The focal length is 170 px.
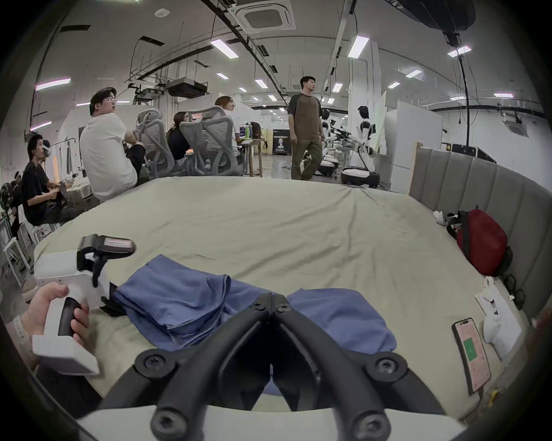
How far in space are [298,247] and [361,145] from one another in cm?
281.5

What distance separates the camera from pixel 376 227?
487 mm

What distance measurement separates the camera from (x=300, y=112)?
197.3 centimetres

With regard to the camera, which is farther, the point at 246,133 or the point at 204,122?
the point at 246,133

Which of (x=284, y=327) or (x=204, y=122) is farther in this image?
(x=204, y=122)

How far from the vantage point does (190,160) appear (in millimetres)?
1539

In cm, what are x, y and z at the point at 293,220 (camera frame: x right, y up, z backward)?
(5.3, 0.0, -51.2)

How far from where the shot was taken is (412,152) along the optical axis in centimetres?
215.2

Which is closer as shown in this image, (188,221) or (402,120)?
(188,221)

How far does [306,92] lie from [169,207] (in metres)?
2.42

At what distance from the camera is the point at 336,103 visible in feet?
18.90

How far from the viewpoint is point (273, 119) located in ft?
21.51

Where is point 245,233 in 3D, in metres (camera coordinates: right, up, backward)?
(-0.080, -0.035, -0.433)

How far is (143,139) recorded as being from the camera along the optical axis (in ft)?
3.83

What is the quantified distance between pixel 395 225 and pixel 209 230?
2.026ft

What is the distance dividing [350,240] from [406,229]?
272 mm

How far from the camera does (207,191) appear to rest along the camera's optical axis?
0.78 metres
